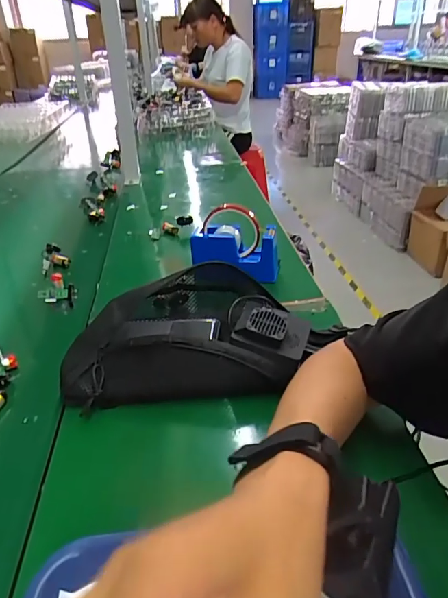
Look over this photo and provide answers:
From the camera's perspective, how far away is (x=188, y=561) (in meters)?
0.152

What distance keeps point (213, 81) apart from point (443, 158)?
52.06 inches

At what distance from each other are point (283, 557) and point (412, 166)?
2685mm

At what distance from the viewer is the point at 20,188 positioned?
123.6cm

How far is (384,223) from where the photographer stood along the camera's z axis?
100.05 inches

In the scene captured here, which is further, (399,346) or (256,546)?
(399,346)

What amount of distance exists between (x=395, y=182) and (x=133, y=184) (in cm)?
197.9

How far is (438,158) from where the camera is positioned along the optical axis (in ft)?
7.633

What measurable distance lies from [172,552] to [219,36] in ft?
9.253

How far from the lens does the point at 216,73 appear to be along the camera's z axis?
2523 millimetres

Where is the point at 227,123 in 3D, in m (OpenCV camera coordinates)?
(0.018, -1.014, 2.561)

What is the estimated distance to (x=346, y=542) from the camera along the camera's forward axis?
0.215 meters

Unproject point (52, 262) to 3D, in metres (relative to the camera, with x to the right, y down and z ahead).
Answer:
(-0.305, -0.065, 0.787)

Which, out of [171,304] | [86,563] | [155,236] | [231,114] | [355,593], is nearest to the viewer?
[355,593]

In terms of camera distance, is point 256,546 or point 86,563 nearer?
point 256,546

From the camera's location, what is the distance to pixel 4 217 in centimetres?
111.0

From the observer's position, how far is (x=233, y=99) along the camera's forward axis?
2.486 meters

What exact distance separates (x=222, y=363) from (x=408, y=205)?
230.9 cm

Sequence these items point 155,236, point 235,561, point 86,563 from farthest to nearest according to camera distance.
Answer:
point 155,236 > point 86,563 > point 235,561

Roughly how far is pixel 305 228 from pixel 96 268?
221.8cm

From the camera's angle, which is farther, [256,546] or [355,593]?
[355,593]

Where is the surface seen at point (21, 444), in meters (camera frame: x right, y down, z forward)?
(-0.239, 0.171, 0.522)

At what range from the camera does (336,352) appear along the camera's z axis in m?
0.380
